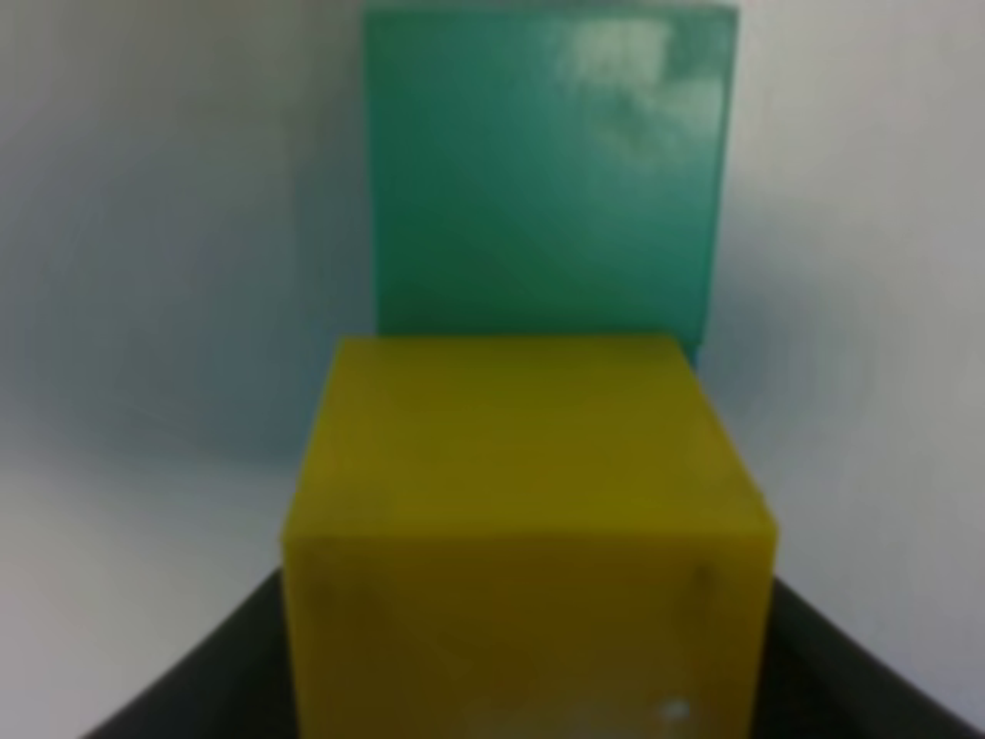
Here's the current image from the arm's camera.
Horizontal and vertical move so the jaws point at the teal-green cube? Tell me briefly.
Shift it 0.3 cm to the right and 5.7 cm up.
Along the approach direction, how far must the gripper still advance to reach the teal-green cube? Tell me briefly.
1.6 cm more.
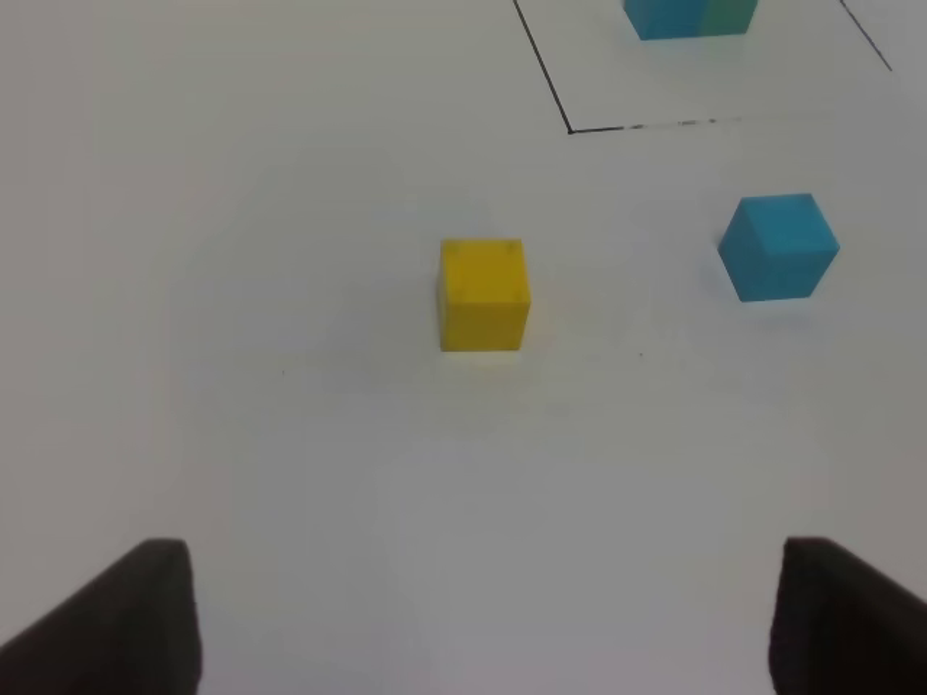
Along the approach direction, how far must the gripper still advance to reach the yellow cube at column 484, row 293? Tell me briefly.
28.8 cm more.
